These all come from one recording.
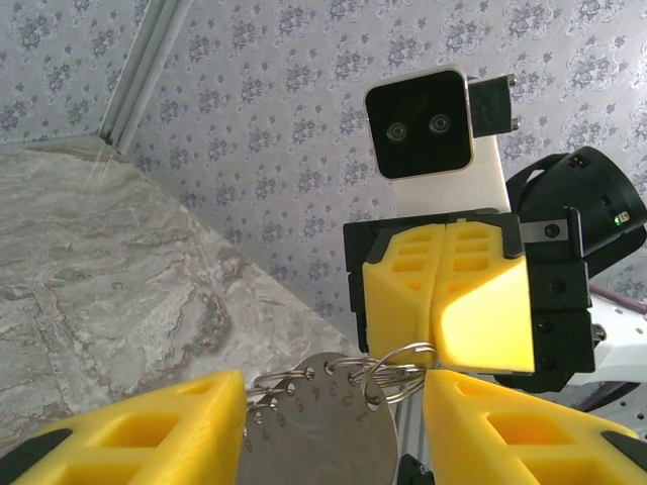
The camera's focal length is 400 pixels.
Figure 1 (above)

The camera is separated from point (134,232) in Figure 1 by 59.2 centimetres.
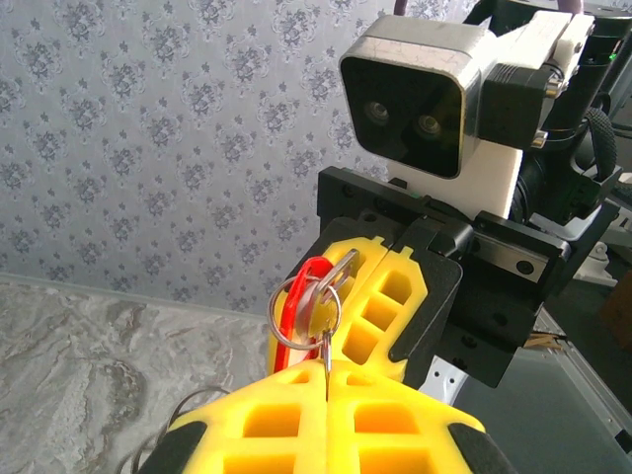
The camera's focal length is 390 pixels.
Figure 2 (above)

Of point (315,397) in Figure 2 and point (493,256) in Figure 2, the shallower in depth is point (315,397) in Figure 2.
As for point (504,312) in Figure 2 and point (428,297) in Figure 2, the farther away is point (504,312) in Figure 2.
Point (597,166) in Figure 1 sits 21.7 centimetres from the camera.
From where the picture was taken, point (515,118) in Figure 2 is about 11.1 centimetres away.
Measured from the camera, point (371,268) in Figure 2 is 13.3 centimetres away.
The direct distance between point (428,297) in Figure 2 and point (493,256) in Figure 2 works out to 4.1 centimetres.
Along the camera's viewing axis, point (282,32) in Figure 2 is 55.1 centimetres out.
